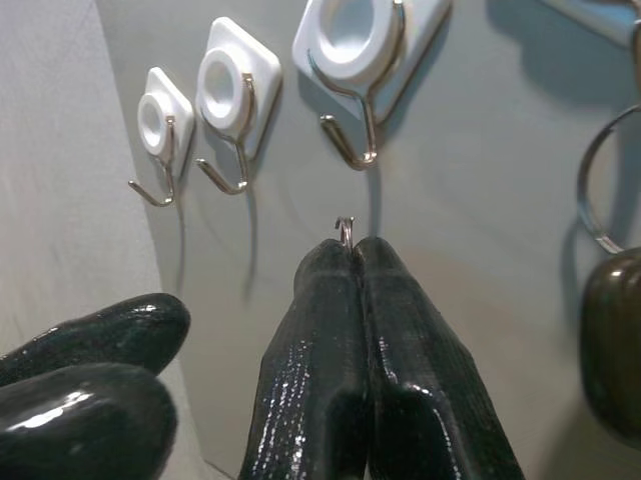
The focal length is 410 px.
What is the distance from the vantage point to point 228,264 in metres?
0.176

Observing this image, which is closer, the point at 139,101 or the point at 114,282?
the point at 139,101

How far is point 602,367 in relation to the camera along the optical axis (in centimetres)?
6.2

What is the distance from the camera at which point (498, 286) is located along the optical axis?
92 millimetres

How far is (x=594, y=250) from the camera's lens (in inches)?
3.03

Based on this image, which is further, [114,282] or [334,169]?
[114,282]

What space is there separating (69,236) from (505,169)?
1.257ft

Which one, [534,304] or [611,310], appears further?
[534,304]

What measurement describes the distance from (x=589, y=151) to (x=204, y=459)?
248 millimetres

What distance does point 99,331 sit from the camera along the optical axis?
0.115 m

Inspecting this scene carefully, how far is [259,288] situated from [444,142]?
0.311 feet

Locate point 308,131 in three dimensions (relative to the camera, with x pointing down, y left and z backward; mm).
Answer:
(-33, 4, -126)

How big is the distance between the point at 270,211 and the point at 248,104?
3.8cm

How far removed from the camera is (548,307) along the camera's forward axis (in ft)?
0.279

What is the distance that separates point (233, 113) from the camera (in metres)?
0.142

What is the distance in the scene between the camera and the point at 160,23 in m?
0.179

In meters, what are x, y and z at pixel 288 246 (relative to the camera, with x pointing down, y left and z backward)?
(0.004, 0.011, -0.143)
